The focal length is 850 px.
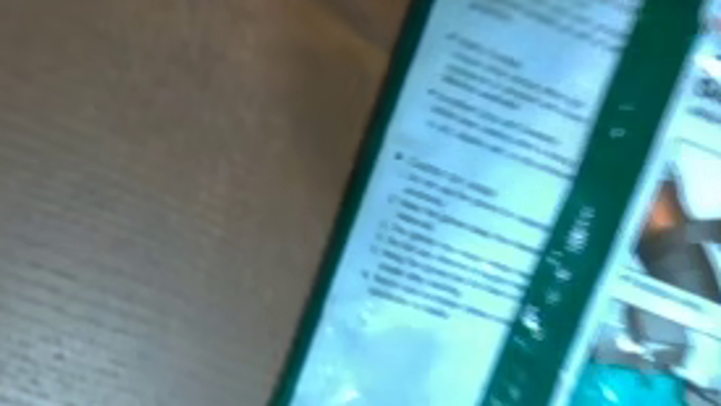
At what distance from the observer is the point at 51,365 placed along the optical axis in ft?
0.744

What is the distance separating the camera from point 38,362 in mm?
226

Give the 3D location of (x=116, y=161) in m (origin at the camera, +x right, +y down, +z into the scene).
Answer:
(-0.062, -0.010, 0.227)

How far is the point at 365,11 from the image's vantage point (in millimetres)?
233

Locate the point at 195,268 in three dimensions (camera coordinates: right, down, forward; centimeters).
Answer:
(-4.3, 1.8, 23.1)

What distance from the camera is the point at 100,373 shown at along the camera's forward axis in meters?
0.228

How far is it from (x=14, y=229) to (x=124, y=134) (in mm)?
37

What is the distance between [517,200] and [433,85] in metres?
0.038

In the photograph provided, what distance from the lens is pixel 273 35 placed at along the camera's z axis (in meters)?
0.230

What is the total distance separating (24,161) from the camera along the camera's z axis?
22.4 cm

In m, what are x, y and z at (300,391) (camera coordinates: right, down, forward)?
(-0.016, 0.050, 0.225)

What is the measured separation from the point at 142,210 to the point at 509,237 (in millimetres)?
97

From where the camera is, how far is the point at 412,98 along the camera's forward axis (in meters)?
0.226

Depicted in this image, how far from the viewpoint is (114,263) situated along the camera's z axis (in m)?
0.228

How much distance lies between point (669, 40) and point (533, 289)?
7.7 cm

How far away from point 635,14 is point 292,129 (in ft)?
0.319

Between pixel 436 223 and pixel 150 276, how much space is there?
7.7cm

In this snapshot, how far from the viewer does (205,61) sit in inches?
8.99
